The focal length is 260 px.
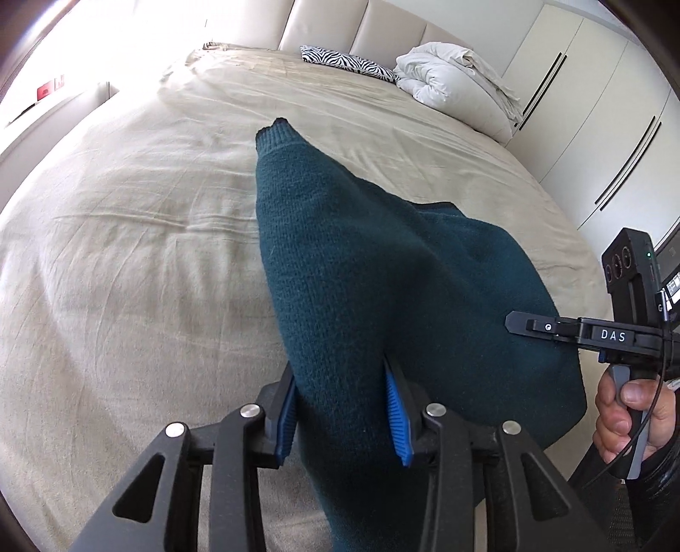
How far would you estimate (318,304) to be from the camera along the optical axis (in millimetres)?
108

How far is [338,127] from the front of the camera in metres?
0.39

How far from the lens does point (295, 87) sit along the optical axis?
0.53 m

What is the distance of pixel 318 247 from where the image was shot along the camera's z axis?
119 millimetres

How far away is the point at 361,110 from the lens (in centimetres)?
52.0

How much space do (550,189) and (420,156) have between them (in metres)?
2.06

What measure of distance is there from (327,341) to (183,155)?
27.8 centimetres

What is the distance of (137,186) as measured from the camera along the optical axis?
0.595 ft

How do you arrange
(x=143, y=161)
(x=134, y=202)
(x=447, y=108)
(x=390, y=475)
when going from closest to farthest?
(x=390, y=475), (x=134, y=202), (x=143, y=161), (x=447, y=108)

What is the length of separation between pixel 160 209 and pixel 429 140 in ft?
1.99

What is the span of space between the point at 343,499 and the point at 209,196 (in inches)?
9.48

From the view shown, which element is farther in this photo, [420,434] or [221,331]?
[221,331]

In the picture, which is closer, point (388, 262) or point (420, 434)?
point (420, 434)

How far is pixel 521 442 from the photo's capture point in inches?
2.16

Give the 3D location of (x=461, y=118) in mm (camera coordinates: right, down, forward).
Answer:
(632, -912, 1024)

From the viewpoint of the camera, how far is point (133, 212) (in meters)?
0.17

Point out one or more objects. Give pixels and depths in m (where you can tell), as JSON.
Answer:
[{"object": "dark teal knit sweater", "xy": [383, 276], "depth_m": 0.126}, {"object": "zebra-print pillow", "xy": [349, 63]}, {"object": "beige bed", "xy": [127, 255], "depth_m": 0.145}, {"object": "ribbed cuff", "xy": [274, 136]}, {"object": "rolled white duvet", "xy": [459, 88], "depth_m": 0.883}]

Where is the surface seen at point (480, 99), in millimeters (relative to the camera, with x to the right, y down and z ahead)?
(726, -1008, 928)
